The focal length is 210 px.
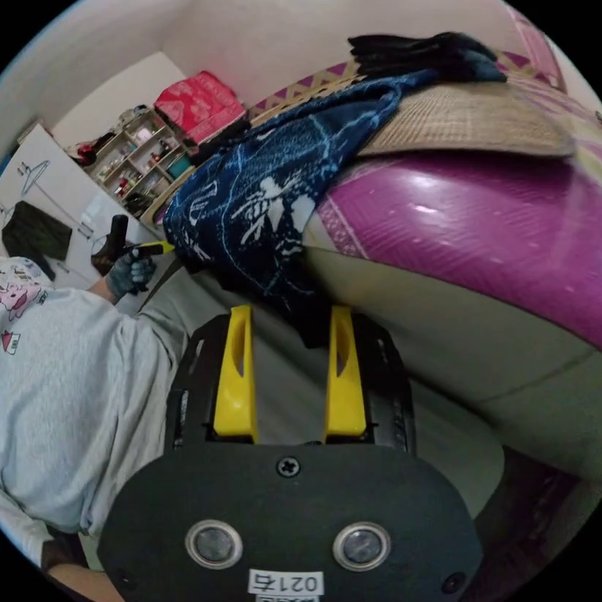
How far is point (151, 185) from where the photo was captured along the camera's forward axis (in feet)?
6.34

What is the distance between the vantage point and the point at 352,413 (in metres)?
0.06

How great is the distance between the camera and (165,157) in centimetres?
185.7

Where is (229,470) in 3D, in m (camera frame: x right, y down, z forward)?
(-0.018, 0.043, 0.041)

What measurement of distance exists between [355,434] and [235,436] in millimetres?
40

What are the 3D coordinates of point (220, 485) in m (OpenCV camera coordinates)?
(-0.020, 0.046, 0.037)

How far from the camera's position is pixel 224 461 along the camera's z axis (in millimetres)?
42

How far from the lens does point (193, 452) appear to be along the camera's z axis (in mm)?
44

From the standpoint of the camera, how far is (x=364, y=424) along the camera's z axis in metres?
0.06

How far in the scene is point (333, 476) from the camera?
0.04 meters

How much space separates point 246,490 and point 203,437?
24 millimetres

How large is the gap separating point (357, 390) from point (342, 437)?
1.8 centimetres

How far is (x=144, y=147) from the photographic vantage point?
5.518 feet

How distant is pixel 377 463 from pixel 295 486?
0.02 metres

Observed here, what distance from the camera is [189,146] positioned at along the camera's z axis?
1952 millimetres

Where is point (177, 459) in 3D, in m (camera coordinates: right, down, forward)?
(-0.034, 0.044, 0.041)
